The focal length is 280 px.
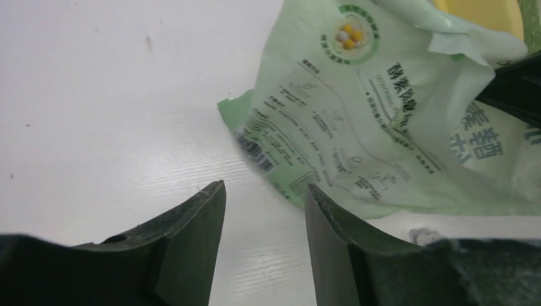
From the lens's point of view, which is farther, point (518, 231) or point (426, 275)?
point (518, 231)

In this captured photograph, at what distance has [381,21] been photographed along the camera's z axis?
0.618 ft

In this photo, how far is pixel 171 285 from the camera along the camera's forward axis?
0.241 ft

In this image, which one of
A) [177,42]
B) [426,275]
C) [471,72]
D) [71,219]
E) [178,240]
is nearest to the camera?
[426,275]

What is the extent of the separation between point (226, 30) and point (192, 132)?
165 millimetres

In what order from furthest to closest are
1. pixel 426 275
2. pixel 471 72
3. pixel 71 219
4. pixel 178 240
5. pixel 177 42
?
1. pixel 177 42
2. pixel 71 219
3. pixel 471 72
4. pixel 178 240
5. pixel 426 275

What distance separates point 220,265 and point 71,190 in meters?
0.219

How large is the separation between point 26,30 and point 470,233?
706mm

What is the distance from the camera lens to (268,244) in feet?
1.238

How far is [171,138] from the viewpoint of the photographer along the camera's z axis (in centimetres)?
38.5

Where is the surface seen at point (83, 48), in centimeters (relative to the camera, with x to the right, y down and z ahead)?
(-27.2, -15.3, 39.0)

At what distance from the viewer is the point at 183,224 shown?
88 mm

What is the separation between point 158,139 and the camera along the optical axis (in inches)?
15.06

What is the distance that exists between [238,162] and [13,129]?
302 millimetres

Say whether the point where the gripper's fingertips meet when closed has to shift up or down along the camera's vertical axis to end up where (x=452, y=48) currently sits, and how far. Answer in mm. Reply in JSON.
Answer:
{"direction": "up", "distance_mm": 83}

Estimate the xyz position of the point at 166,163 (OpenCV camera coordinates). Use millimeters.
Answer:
(-148, 10, 379)

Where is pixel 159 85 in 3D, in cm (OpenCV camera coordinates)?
(-16.4, -10.1, 39.4)

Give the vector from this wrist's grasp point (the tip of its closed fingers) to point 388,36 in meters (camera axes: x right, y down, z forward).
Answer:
(0.084, -0.100, 0.041)

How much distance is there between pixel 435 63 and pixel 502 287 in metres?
0.192

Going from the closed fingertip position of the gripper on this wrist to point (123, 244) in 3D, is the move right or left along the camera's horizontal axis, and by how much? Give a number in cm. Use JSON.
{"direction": "left", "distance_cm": 3.2}

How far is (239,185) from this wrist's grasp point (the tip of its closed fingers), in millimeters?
241

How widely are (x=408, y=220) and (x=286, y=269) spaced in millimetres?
192

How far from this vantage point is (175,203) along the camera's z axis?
0.372m

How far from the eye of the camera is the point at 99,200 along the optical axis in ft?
1.189

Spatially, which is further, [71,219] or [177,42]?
[177,42]

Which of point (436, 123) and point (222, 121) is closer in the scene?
point (436, 123)

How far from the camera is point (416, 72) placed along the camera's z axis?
19.2 centimetres
